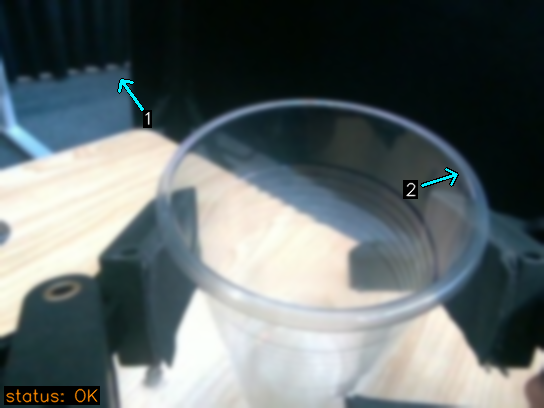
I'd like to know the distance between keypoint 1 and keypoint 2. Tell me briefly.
2418 mm
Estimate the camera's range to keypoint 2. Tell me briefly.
Roughly 88 mm.
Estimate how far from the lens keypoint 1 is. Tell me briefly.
I'd say 2193 mm.
